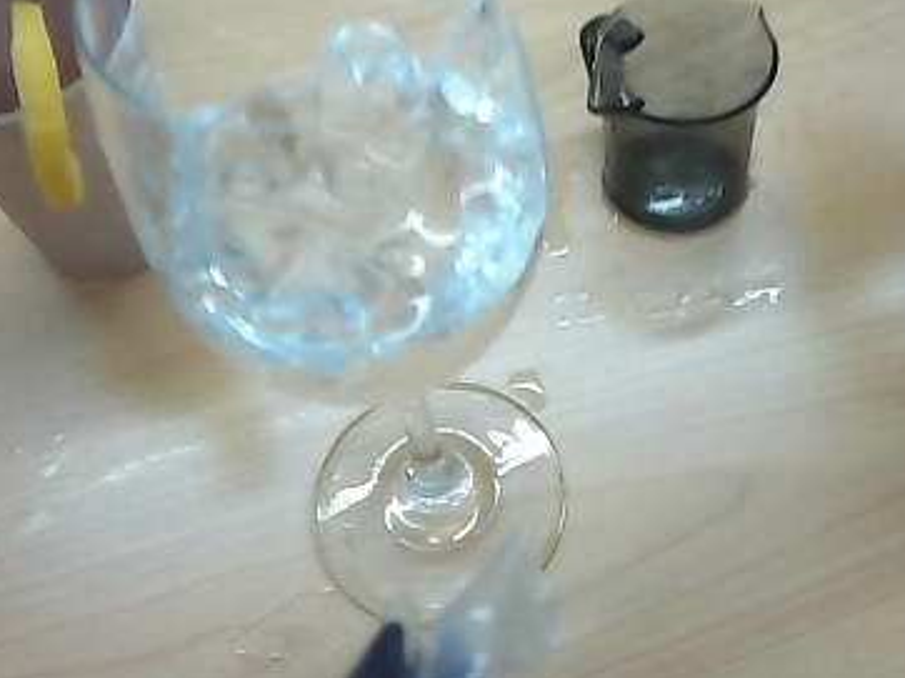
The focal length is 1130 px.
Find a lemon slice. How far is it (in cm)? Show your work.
Position in the image: (58, 173)
Edge pixels: (17, 0), (64, 208)
Span in the image = √((64 − 17)² + (208 − 0)²) = 213 px
Actual span ≈ 5.5 cm
Distance from the camera = focal length × actual span ÷ span in the image = 1130 × 5.5 ÷ 213 = 29.2 cm
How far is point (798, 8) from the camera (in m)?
0.447
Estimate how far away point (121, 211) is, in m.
0.358
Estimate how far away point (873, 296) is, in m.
0.367
